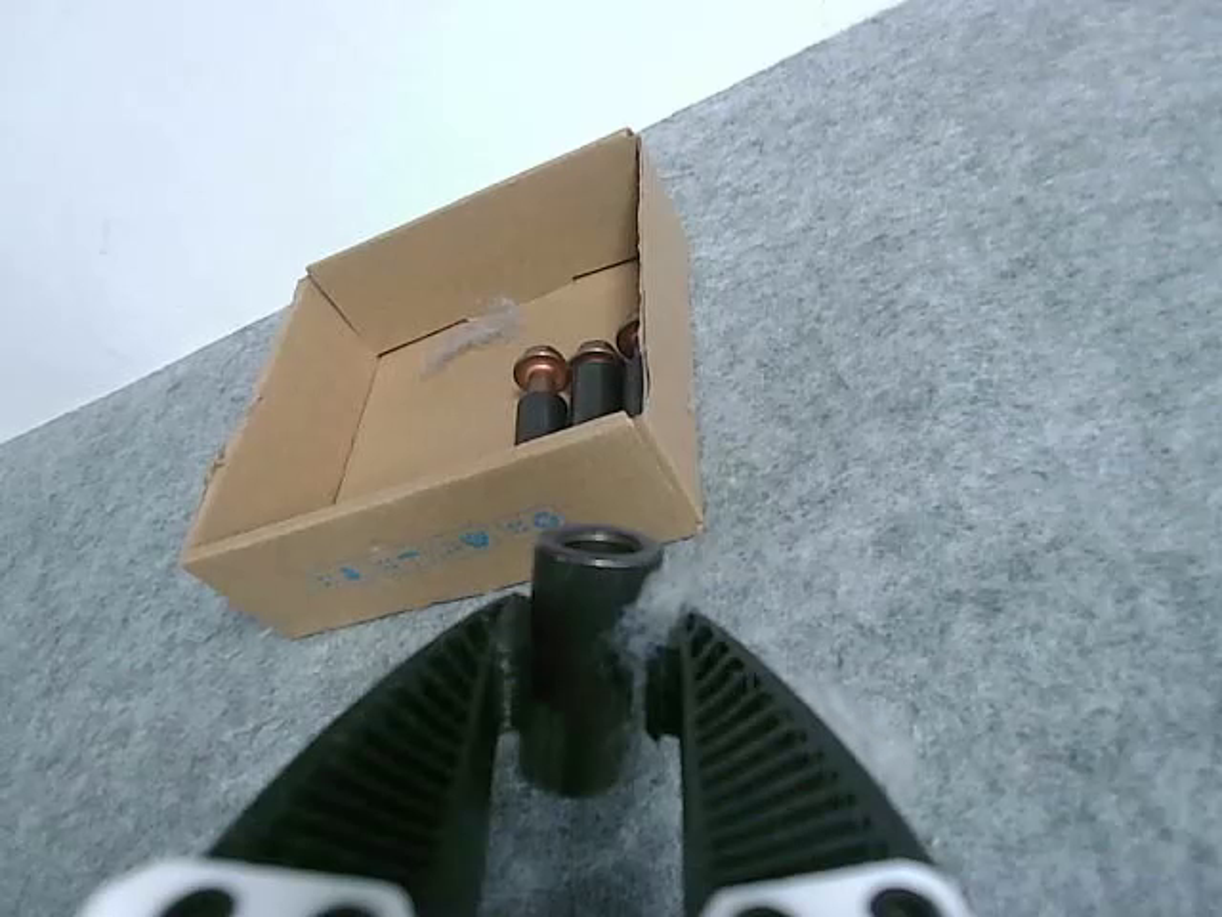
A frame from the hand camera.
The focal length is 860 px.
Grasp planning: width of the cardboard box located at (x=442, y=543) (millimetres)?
Around 158 mm across.
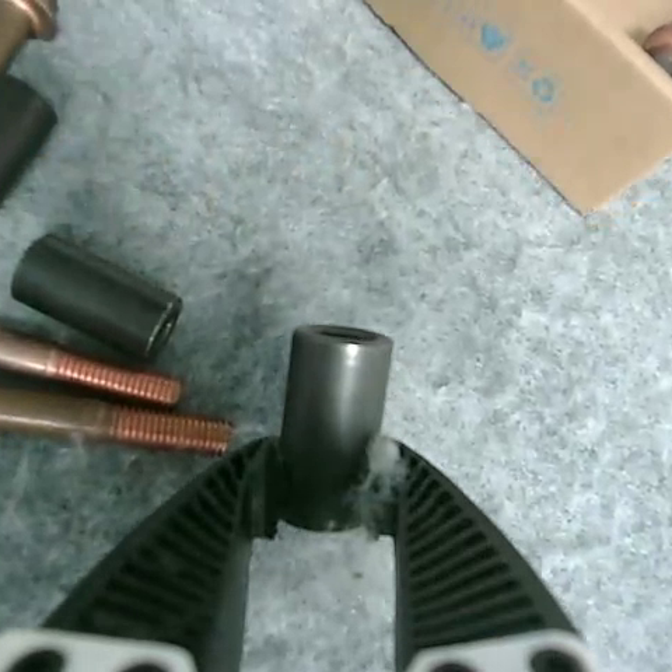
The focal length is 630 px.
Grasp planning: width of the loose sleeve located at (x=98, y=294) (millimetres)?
Around 17 mm across.
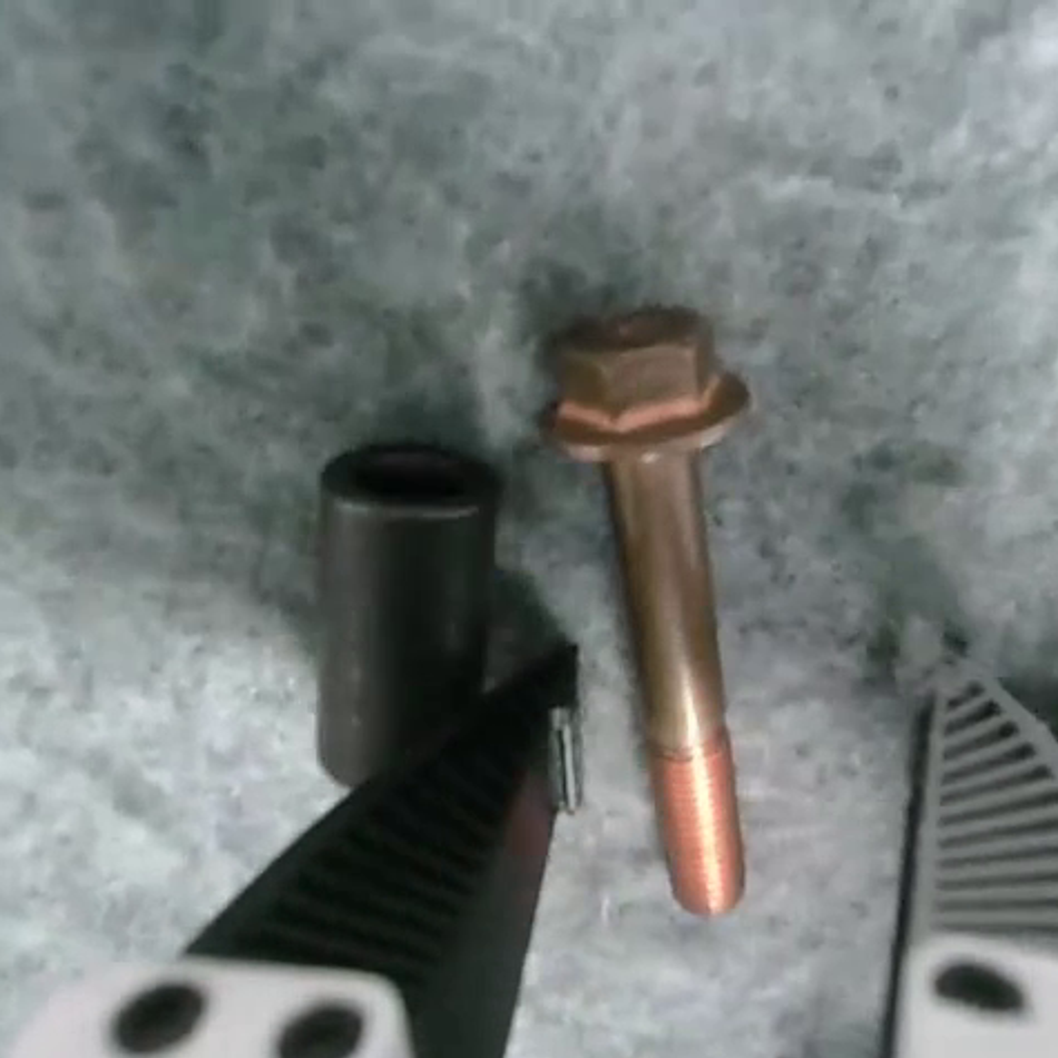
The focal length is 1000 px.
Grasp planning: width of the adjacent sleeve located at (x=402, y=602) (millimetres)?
Around 17 mm across.
